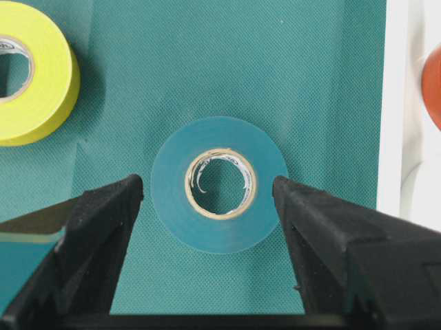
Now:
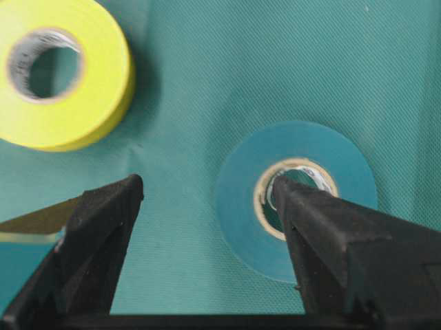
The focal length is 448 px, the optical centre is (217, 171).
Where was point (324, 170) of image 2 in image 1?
[245, 158]
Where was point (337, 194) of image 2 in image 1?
[256, 178]
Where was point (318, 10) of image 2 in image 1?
[240, 22]
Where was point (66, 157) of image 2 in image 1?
[18, 150]
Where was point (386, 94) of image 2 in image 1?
[299, 94]
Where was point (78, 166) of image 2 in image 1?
[29, 158]
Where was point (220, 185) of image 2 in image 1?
[155, 172]
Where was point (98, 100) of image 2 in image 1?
[46, 99]
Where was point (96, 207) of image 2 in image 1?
on the gripper
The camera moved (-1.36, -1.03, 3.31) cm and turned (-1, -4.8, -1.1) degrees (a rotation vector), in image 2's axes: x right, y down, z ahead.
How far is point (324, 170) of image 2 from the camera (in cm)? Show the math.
Match in image 1: (245, 158)
Lens distortion: small
Corrected for the turn = (245, 158) rotated by (1, 4.8, 1.1) degrees = (283, 151)
Shift in x = 283 − 324 = -41 px
Pixels from centre = 283 − 217 = 66 px
Depth = (focal length × move right − pixels from centre × move ahead) ÷ shift = (448 × (-1.36) − 66 × 3.31) ÷ (-41) = (-609.28 − 218.46) ÷ (-41) = -827.74 ÷ (-41) = 20.2 cm
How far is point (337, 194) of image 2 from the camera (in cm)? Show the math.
Match in image 1: (256, 178)
Lens distortion: small
Corrected for the turn = (256, 178) rotated by (1, 4.8, 1.1) degrees = (294, 171)
Shift in x = 294 − 337 = -43 px
Pixels from centre = 294 − 217 = 77 px
Depth = (focal length × move right − pixels from centre × move ahead) ÷ shift = (448 × (-1.36) − 77 × 3.31) ÷ (-43) = (-609.28 − 254.87) ÷ (-43) = -864.15 ÷ (-43) = 20.1 cm
